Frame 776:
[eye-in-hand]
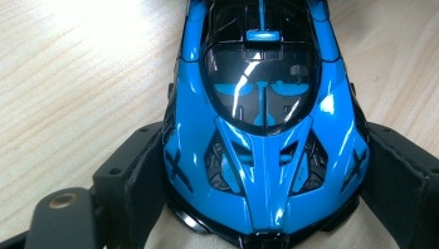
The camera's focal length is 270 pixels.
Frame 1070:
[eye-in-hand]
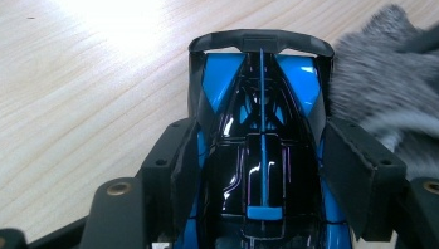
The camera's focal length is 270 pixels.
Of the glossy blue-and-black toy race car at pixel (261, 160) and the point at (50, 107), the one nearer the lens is the glossy blue-and-black toy race car at pixel (261, 160).
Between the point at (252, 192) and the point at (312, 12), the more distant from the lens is the point at (312, 12).
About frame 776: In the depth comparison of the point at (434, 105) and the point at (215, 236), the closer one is the point at (215, 236).
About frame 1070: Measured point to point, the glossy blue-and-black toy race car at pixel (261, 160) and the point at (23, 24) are 19.6 cm apart.
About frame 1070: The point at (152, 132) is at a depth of 14.5 cm.
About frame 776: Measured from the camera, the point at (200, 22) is 9.9 cm away.
